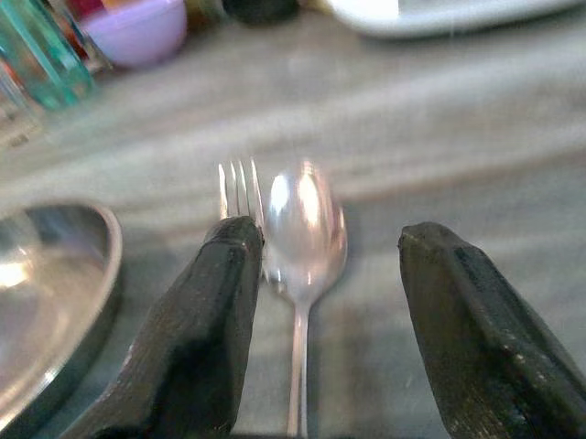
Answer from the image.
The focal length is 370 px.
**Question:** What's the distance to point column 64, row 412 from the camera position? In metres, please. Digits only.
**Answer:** 0.129

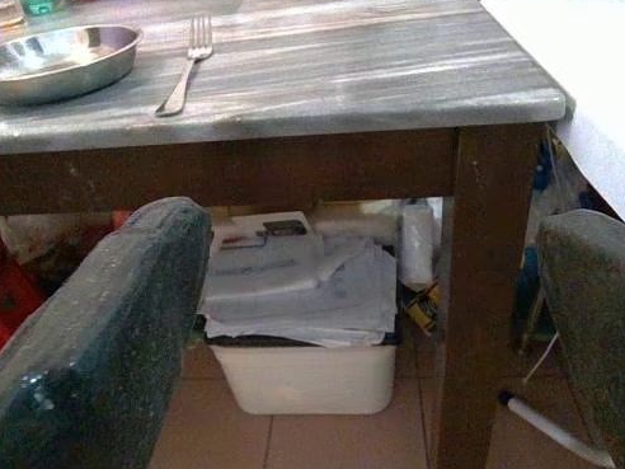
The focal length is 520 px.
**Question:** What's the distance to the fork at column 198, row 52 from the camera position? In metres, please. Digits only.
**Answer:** 0.488

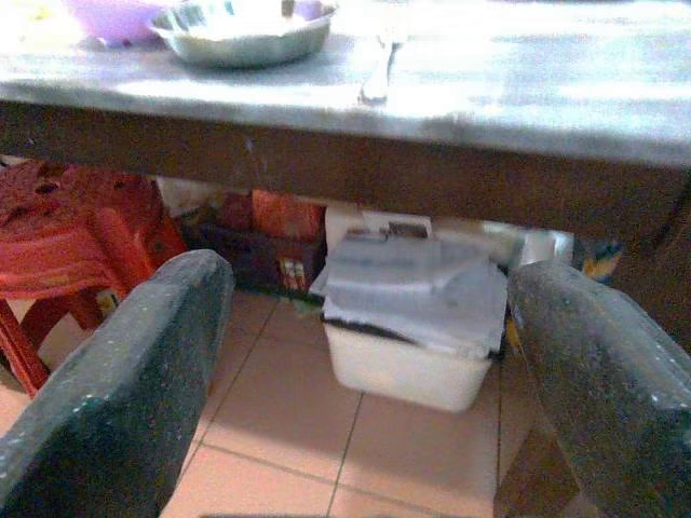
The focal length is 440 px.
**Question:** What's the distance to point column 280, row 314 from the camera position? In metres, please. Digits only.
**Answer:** 1.112

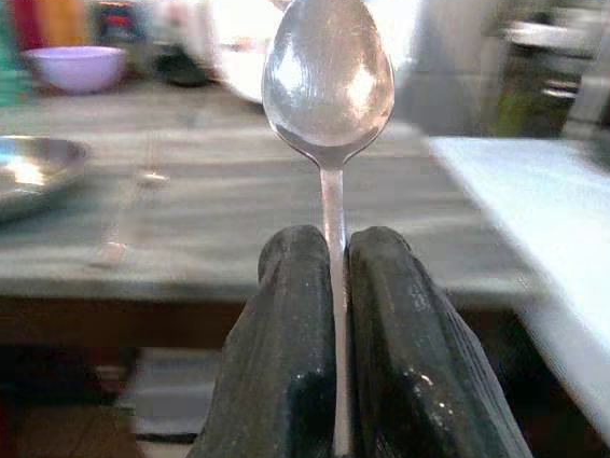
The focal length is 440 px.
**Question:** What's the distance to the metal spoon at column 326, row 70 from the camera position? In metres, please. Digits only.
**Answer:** 0.125

